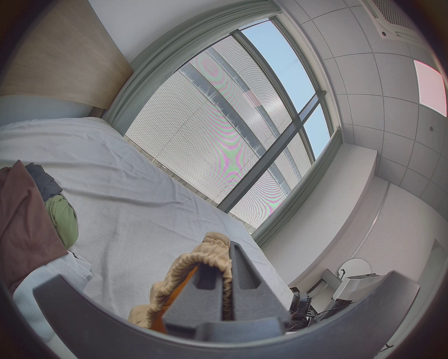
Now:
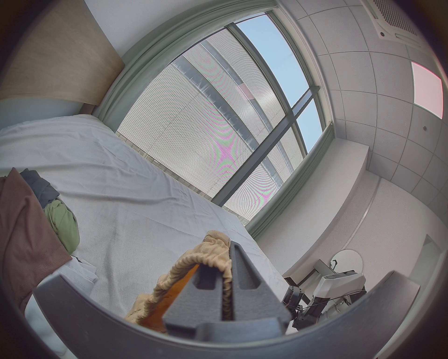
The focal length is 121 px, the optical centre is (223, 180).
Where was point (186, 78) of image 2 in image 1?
[193, 85]
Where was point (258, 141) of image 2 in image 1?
[265, 148]
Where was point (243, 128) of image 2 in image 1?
[250, 135]
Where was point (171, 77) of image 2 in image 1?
[179, 84]
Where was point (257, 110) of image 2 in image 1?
[264, 117]
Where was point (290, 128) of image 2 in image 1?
[297, 134]
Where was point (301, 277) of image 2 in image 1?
[308, 287]
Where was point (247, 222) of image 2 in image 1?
[254, 230]
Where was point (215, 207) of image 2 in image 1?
[220, 213]
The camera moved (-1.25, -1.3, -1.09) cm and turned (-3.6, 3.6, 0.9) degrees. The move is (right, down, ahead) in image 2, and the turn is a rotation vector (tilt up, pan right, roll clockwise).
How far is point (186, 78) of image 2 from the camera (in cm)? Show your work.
In image 1: (193, 85)
Lens distortion: too large to triangulate
Estimated depth ≈ 89.2 cm
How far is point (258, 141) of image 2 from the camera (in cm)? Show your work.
In image 1: (265, 148)
Lens distortion: small
Corrected for the turn = (265, 148) rotated by (3.6, -3.6, -0.9) degrees = (257, 140)
Disparity in x = 257 − 258 = -1 px, too small to triangulate
Estimated depth ≈ 152.6 cm
